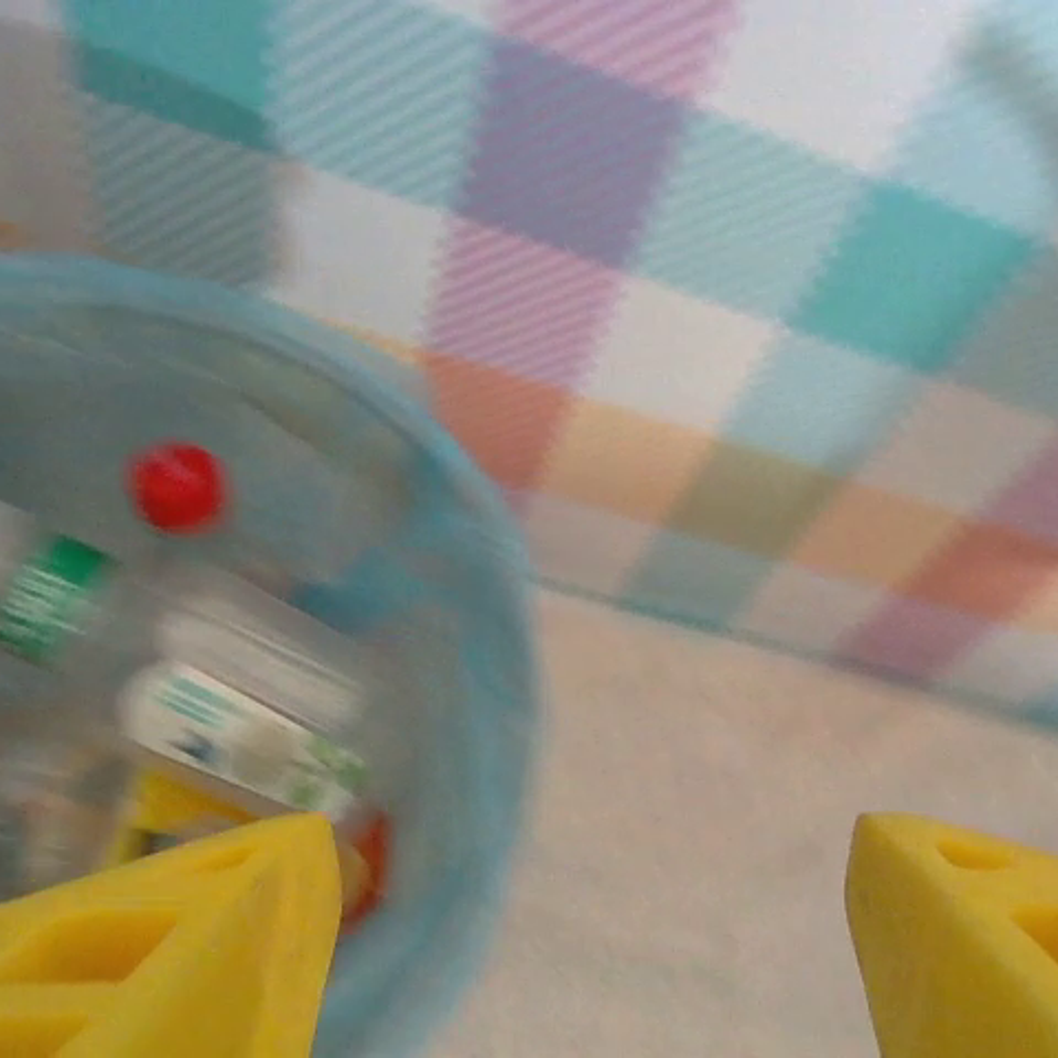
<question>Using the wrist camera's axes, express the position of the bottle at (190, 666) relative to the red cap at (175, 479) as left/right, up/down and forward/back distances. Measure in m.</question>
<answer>Right 0.018 meters; down 0.060 meters; back 0.029 meters.</answer>
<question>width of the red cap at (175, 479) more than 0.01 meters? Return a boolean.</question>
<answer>True</answer>
